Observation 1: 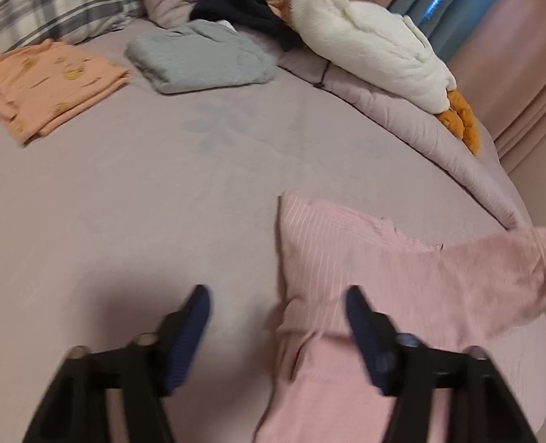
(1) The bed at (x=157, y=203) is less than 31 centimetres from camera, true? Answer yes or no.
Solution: Yes
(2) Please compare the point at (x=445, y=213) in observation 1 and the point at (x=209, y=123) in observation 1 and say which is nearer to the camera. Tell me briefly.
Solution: That's the point at (x=209, y=123) in observation 1.
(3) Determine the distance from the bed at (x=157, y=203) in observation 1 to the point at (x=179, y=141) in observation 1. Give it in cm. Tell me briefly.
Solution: It comes to 9 centimetres.
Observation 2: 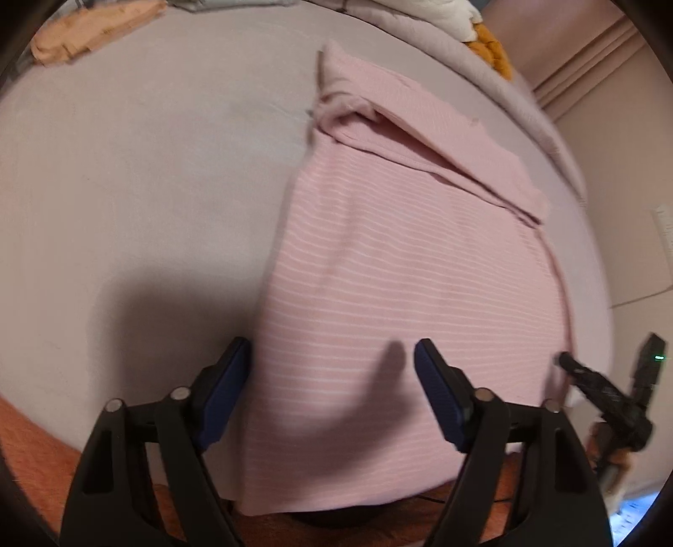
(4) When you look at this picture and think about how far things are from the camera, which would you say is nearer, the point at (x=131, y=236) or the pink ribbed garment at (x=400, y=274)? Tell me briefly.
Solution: The closer one is the point at (x=131, y=236).
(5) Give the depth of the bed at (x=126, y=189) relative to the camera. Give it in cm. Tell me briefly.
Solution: Somewhere near 10 centimetres.
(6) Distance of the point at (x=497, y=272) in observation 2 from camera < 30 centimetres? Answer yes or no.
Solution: Yes
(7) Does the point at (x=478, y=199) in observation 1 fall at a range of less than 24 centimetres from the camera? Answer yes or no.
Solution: No
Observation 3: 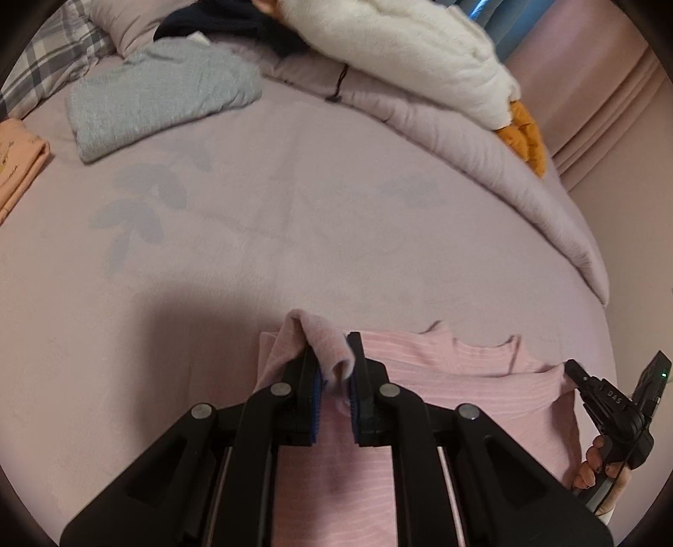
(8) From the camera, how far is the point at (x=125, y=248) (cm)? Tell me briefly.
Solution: It's 12 centimetres away.
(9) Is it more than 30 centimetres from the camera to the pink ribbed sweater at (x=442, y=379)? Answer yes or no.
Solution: No
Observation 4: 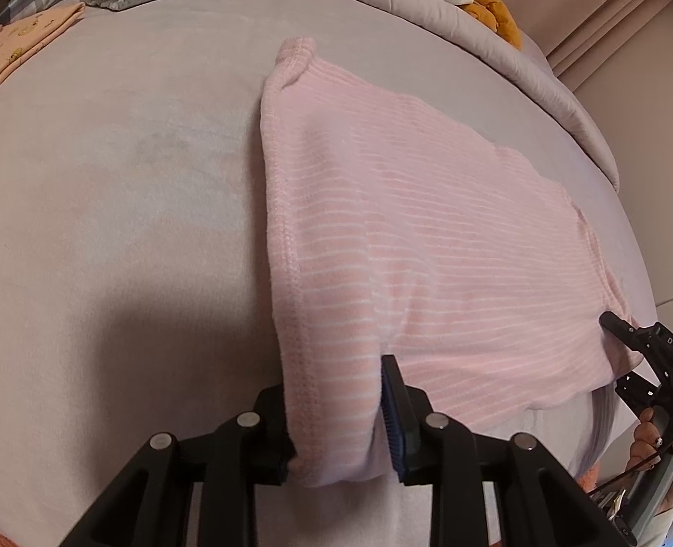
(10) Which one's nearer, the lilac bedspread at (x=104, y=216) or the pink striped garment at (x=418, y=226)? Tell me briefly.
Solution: The lilac bedspread.
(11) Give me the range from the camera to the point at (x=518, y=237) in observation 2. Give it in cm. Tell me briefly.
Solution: It's about 23 centimetres away.
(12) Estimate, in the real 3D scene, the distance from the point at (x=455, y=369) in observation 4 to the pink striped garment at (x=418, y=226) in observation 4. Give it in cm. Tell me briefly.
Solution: ~8 centimetres
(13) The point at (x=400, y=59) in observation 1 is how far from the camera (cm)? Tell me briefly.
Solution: It's 38 centimetres away.
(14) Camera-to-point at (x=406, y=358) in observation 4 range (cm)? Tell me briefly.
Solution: About 12 centimetres from the camera.
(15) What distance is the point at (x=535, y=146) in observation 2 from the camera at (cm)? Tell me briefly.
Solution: About 52 centimetres from the camera.
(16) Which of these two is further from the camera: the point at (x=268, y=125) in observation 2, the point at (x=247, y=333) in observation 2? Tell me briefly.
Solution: The point at (x=268, y=125) in observation 2, it's more distant.
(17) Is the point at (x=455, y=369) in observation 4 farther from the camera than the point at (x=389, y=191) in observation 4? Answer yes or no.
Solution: No
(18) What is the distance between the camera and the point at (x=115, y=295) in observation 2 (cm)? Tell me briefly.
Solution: I'd estimate 8 centimetres.
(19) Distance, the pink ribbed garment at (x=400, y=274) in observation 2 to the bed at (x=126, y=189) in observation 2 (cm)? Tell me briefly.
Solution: That's roughly 16 centimetres.
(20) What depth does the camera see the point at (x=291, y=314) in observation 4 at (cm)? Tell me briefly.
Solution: It's 9 centimetres away.
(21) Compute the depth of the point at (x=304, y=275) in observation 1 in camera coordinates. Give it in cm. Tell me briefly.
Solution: 22 centimetres or so.
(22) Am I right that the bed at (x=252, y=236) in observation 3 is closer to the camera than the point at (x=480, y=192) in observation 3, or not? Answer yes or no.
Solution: Yes
